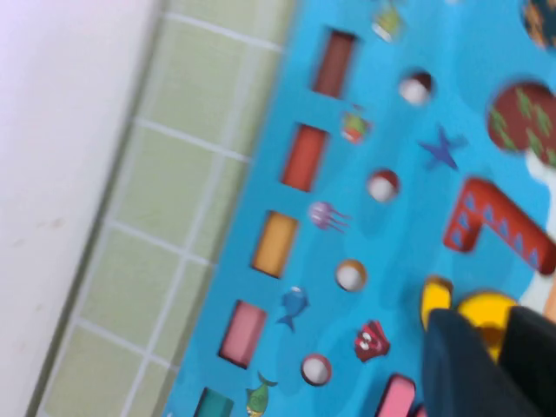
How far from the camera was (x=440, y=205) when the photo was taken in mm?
190

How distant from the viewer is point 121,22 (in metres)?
0.231

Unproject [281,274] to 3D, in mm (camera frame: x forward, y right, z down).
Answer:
(207, 0, 24)

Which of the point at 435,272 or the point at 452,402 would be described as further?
the point at 435,272

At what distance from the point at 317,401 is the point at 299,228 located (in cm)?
6.5

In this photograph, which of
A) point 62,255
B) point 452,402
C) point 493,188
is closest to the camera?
point 452,402

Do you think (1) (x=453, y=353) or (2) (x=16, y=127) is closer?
(1) (x=453, y=353)

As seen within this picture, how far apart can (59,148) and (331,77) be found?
0.397 feet

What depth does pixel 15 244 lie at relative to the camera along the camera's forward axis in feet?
0.752

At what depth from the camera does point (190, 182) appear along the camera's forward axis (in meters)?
0.222

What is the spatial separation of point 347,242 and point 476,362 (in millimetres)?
112

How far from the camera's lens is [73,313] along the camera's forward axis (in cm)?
23.5

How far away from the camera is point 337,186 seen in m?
0.200

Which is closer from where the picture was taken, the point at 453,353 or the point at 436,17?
the point at 453,353

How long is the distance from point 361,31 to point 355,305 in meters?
0.103

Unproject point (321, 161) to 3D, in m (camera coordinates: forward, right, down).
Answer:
(0.202, 0.016, -0.020)

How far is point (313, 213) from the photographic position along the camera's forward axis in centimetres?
20.2

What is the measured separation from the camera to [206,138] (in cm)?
22.1

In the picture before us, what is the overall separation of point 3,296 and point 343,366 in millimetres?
150

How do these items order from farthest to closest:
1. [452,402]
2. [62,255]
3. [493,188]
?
[62,255]
[493,188]
[452,402]

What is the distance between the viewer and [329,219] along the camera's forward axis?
0.200m

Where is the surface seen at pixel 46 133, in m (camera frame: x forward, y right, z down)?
(0.229, -0.100, -0.034)

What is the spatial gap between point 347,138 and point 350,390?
0.307 ft
